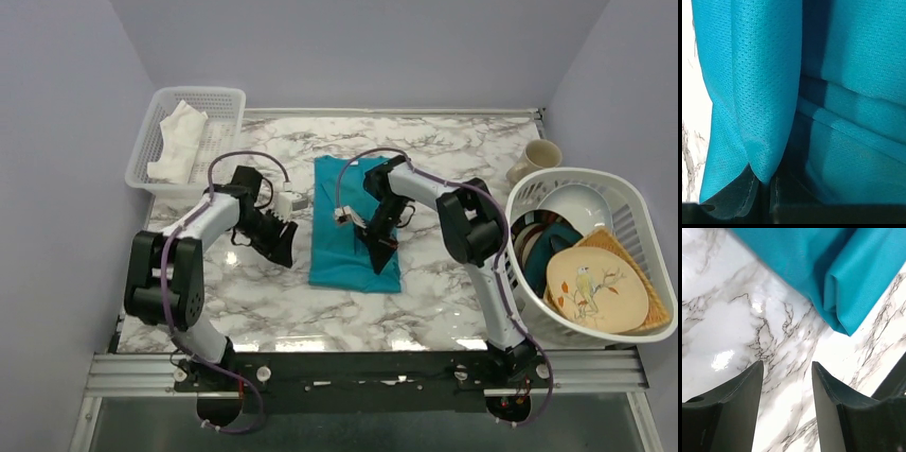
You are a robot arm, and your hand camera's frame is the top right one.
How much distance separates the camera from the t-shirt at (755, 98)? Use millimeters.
95 millimeters
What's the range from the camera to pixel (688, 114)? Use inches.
8.1 inches
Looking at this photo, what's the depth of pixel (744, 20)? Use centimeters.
8.9 centimeters
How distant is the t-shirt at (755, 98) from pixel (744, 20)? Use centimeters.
2.7 centimeters
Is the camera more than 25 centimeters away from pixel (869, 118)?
No
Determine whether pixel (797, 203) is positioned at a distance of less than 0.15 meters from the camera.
Yes
